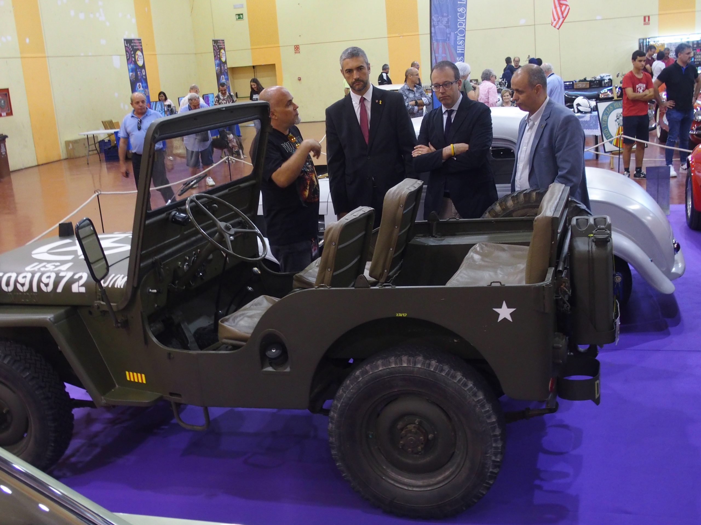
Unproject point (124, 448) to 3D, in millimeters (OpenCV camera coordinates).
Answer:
(-1238, 1018, 3641)

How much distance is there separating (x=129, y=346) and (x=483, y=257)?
6.11 ft

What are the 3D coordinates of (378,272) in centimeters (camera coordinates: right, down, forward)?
(14, 5, 333)

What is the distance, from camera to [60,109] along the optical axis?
1894cm

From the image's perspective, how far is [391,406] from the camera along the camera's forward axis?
9.38 ft

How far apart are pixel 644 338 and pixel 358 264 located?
2490 millimetres

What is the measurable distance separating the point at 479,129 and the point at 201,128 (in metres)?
2.35

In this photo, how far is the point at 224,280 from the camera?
384 cm

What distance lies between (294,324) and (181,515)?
1035 millimetres

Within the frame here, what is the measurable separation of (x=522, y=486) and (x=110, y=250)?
2480 millimetres

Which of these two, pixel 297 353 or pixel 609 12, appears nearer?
pixel 297 353

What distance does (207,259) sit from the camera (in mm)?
3494

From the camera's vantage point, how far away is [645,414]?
11.8 feet

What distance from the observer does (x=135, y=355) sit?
3.19 meters

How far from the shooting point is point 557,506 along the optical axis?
289cm

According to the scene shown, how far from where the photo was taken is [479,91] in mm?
13766

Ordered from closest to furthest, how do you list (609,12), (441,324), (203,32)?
(441,324)
(609,12)
(203,32)

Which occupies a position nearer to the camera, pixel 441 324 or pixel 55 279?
pixel 441 324

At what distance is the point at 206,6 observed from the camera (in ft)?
87.8

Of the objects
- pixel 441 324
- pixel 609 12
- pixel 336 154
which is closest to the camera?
pixel 441 324

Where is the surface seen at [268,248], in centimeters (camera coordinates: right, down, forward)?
(-70, -12, 573)

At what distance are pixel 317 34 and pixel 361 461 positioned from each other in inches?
995

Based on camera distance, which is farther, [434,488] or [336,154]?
[336,154]
